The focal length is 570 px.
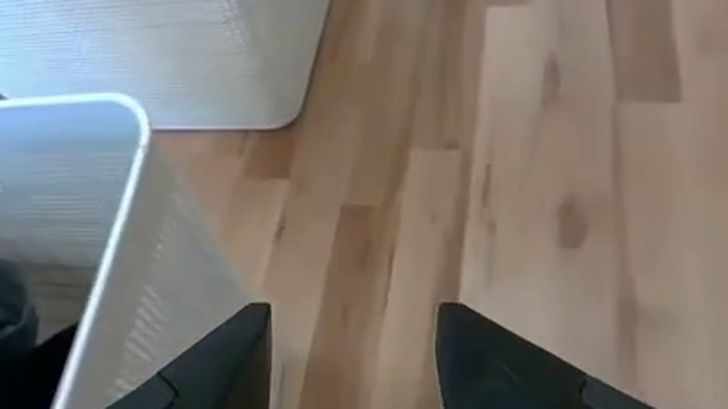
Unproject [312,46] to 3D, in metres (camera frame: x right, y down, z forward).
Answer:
(-0.043, -0.129, 0.475)

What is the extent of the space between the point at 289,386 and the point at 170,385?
301mm

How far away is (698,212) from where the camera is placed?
0.368 meters

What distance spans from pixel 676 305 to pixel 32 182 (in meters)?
0.347

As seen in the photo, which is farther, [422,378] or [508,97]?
[508,97]

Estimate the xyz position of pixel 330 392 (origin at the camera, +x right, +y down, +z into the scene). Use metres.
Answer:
(-0.021, 0.116, 0.348)

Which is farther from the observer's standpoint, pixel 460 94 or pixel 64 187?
pixel 460 94

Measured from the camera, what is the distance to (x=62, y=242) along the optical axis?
27.9cm

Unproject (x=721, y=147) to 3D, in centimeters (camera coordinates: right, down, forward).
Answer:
(22.7, -3.6, 38.8)

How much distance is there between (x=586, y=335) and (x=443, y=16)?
28.6cm

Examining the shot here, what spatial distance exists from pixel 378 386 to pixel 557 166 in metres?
0.191

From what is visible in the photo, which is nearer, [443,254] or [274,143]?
[443,254]

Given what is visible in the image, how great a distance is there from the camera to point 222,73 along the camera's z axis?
0.400 m

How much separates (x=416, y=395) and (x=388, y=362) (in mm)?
26

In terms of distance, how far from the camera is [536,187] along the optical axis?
1.297 feet

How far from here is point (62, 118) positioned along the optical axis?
19.9 cm

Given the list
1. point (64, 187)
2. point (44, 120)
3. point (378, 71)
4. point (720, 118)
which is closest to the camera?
point (44, 120)

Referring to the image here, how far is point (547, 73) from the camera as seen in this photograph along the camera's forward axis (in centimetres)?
44.4

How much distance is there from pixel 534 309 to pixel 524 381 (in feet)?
0.964

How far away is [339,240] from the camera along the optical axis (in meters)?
0.400

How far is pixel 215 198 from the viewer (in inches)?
17.24

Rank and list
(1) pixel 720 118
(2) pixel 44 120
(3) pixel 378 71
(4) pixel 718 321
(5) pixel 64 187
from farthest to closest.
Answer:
(3) pixel 378 71, (1) pixel 720 118, (4) pixel 718 321, (5) pixel 64 187, (2) pixel 44 120

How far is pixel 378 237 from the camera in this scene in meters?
0.397
